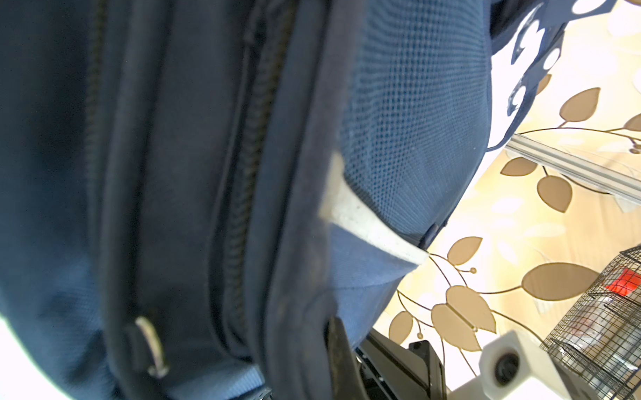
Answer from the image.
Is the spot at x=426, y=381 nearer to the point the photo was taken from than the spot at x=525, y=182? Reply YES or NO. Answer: YES
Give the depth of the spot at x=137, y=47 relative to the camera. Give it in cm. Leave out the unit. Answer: 5.0
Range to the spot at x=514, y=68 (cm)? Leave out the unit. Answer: 15.5
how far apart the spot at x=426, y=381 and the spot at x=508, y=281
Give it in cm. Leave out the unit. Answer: 62.7
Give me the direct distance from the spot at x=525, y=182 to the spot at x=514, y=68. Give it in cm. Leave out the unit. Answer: 67.9
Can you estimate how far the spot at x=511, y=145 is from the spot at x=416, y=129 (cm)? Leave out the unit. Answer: 80.4
